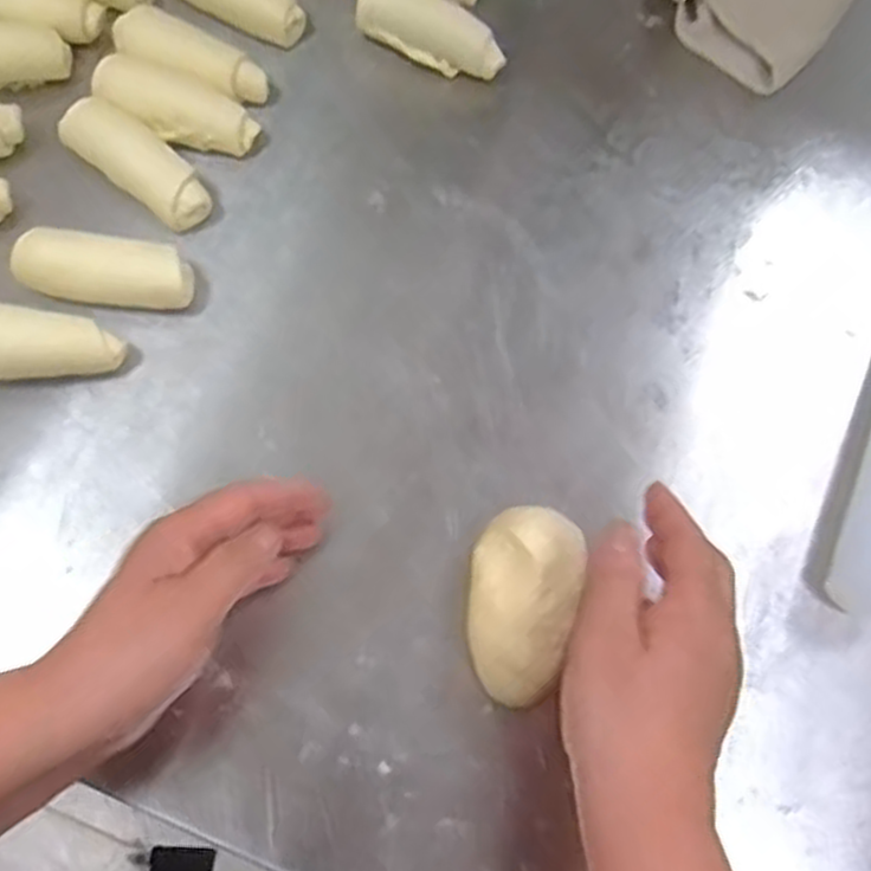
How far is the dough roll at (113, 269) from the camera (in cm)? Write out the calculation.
Edges: (10, 256), (195, 283)
Physical size: about 10.0 cm
Size in pixels = sqrt((195 - 10)^2 + (283 - 256)^2) = 187 px
Focal length: about 920 px
Distance = focal length * physical size / size in pixels = 920 * 10.0 / 187 = 49.2 cm
